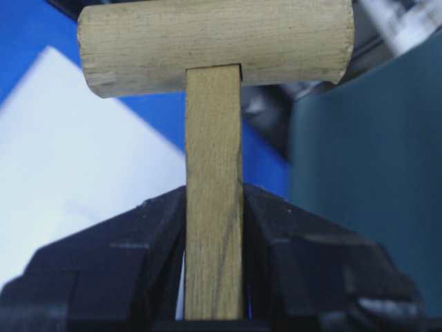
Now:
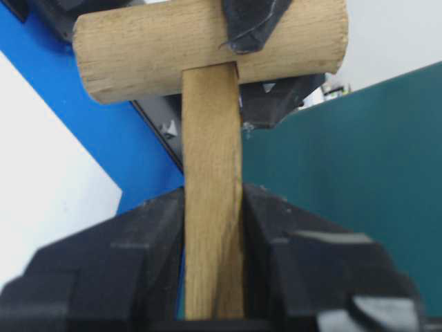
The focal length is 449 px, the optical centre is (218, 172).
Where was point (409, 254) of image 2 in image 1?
out of view
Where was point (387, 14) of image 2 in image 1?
out of view
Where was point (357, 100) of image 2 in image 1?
out of view
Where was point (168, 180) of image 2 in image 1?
[255, 158]
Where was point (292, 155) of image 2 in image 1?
[386, 110]
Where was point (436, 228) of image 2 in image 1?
out of view
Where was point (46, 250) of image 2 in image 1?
on the gripper
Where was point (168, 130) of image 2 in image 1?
[249, 107]
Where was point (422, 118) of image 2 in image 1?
out of view
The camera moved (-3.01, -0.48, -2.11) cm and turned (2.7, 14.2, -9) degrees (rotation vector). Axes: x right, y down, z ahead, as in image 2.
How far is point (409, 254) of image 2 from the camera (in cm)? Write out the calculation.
Same point in image 1: out of view, so can't triangulate
Depth ≈ 49.4 cm
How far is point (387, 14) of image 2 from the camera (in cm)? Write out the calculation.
Same point in image 1: out of view, so can't triangulate
Depth ≈ 221.1 cm
